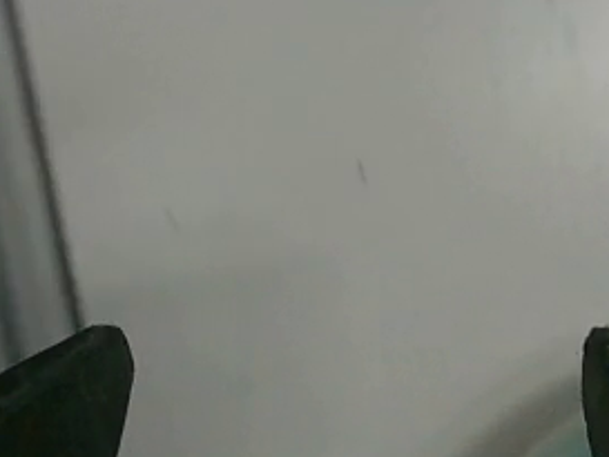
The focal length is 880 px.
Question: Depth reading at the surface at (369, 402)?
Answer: Around 311 mm.

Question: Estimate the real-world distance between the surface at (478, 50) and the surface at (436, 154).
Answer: 38 mm or so.

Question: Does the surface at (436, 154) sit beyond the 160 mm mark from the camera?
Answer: yes

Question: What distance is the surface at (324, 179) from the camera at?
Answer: 302 mm, roughly.

